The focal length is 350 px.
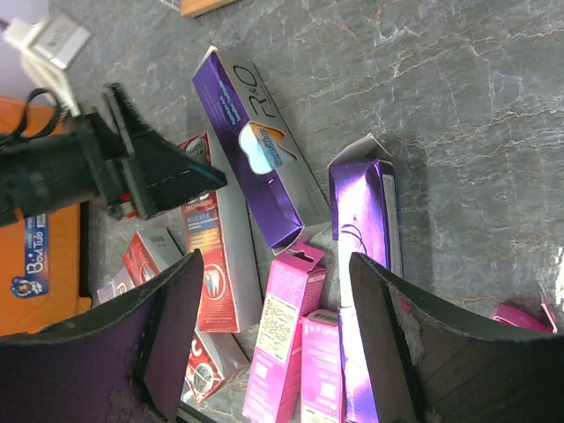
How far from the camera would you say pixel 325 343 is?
27.5 cm

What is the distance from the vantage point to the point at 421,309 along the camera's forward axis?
85 mm

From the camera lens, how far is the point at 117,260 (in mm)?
507

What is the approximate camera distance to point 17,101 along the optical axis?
47.0 cm

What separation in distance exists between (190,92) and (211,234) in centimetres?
18.1

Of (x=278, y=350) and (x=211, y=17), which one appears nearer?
(x=278, y=350)

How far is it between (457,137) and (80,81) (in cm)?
57.2

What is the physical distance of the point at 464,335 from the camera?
6.2 centimetres

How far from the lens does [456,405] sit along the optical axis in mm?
65

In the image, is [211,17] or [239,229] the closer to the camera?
[239,229]

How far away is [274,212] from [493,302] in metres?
0.170

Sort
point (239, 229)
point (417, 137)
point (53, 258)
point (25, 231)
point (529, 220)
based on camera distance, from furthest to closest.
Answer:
point (53, 258), point (25, 231), point (239, 229), point (417, 137), point (529, 220)

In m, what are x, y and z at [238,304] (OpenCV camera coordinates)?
(-0.039, 0.086, 0.321)

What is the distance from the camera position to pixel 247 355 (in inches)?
14.42

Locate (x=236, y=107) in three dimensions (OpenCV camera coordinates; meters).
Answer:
(-0.038, -0.091, 0.299)

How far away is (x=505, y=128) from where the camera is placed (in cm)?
22.8

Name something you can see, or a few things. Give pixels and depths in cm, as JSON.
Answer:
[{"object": "pink box", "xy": [286, 317], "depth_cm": 29.5}, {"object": "shiny purple box", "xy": [361, 211], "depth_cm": 23.6}]

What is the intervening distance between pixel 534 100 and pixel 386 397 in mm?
217
